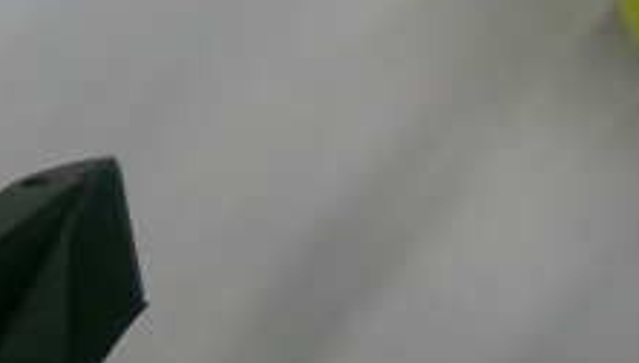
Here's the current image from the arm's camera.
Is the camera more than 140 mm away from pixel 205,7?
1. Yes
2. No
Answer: 1. Yes
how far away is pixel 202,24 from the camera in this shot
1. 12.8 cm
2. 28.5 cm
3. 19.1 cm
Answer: 3. 19.1 cm
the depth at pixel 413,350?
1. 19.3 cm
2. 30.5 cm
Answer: 1. 19.3 cm
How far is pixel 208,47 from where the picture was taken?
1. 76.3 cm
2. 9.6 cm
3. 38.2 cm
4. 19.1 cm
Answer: 4. 19.1 cm
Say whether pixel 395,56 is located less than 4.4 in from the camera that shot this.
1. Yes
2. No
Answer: 2. No
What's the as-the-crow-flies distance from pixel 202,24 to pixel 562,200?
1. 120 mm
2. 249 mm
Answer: 1. 120 mm
